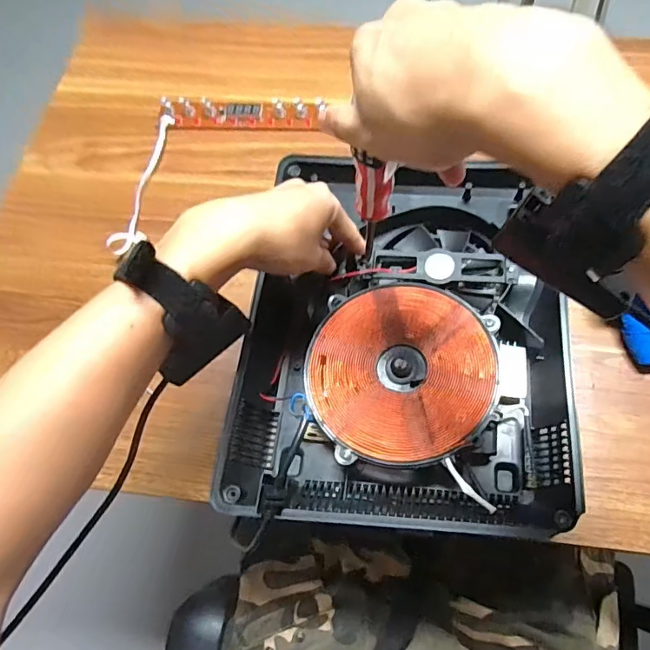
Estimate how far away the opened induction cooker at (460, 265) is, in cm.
42.6
